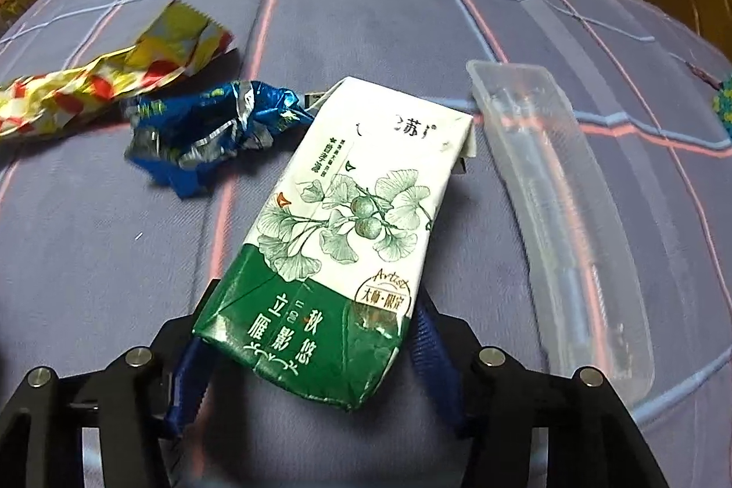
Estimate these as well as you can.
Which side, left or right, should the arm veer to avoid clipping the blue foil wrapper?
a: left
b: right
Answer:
b
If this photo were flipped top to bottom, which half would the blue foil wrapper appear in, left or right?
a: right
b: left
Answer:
b
